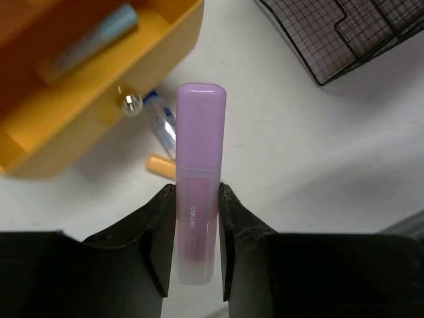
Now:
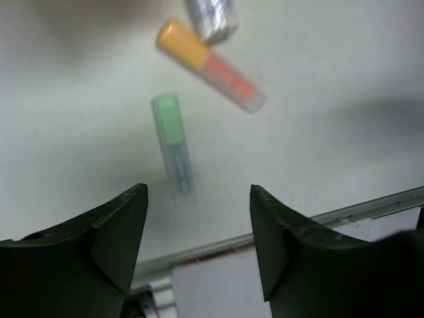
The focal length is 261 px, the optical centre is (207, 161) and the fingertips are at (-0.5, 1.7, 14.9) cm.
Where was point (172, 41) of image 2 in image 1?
[155, 165]
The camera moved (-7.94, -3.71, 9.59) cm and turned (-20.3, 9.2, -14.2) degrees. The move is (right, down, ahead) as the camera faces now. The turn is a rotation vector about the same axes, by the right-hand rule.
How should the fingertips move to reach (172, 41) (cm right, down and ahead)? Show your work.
In image 1: (155, 165)
Lens distortion: small
With the camera's turn undone = (155, 165) rotated by (20.3, -9.2, 14.2) degrees = (117, 47)
Shift in x = 117 − 172 = -55 px
Pixels from centre = 117 − 207 = -90 px
Depth = (focal length × move right − pixels from centre × move ahead) / shift = (261 × (-7.94) − (-90) × 9.59) / (-55) = (-2072.34 − (-863.1)) / (-55) = -1209.24 / (-55) = 22.0 cm
Right of the camera = (x − centre x) × depth / focal length = (172 − 207) × 22.0 / 261 = -3.0 cm
Down from the camera = (y − centre y) × depth / focal length = (41 − 161) × 22.0 / 261 = -10.1 cm
From the fingertips = (right, down, depth) − fingertips = (-3.0, -10.1, 22.0) − (-0.5, 1.7, 14.9) = (-2.5, -11.8, 7.1) cm
Is that point where the fingertips would close? no
